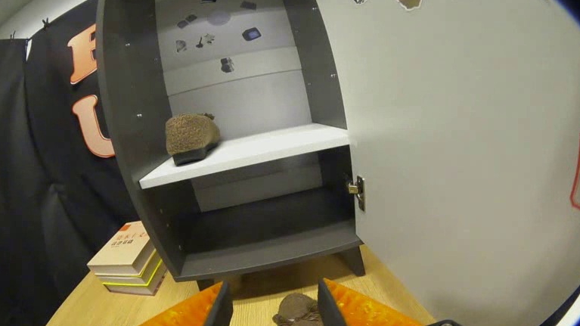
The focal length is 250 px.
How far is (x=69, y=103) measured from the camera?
0.65m

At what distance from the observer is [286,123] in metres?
0.61

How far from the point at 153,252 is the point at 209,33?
636 millimetres

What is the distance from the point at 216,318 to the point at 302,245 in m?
0.29

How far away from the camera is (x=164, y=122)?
474mm

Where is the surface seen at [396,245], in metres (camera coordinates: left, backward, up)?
(-0.132, -0.266, -0.111)

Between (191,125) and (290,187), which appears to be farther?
(290,187)

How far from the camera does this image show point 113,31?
0.27 metres

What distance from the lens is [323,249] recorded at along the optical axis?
1.158ft

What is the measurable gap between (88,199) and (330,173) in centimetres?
91.0

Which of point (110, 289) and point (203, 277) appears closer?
point (203, 277)

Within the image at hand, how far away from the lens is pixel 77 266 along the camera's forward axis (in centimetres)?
64.1

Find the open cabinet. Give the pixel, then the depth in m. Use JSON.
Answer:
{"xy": [135, 104], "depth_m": 0.342}

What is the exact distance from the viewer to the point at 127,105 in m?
0.31

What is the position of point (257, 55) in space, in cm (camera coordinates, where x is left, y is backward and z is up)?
(7.4, -55.6, 30.6)

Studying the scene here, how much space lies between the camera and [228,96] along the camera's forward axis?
56.7cm

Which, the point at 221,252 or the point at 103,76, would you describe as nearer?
the point at 103,76

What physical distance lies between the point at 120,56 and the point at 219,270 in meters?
0.43
